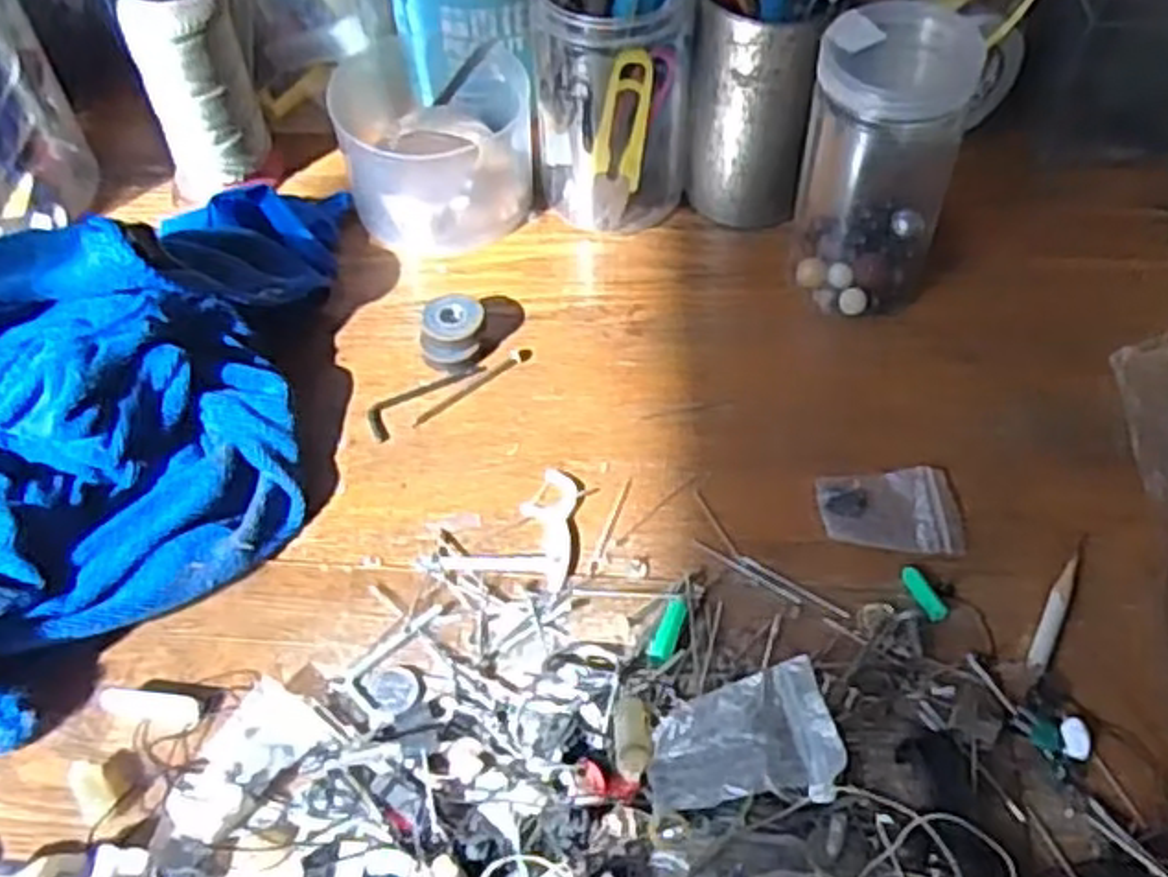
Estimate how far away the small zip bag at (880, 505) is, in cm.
43.9
